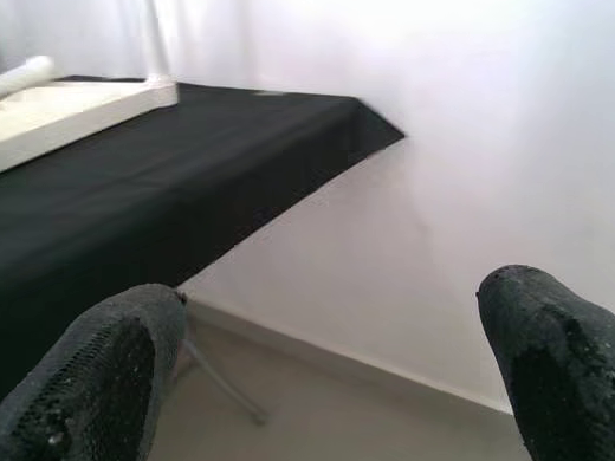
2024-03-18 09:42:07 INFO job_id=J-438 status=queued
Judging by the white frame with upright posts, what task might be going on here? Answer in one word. Assembly
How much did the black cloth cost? Can't tell from the photo.
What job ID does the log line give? The job ID in the log line is J-438.
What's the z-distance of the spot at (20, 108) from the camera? 0.786 metres.
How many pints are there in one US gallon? Eight pints.
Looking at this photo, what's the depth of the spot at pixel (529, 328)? 0.080 metres.
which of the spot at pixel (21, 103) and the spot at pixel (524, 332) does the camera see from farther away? The spot at pixel (21, 103).
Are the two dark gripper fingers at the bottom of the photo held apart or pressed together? The two gripper fingers are held apart.
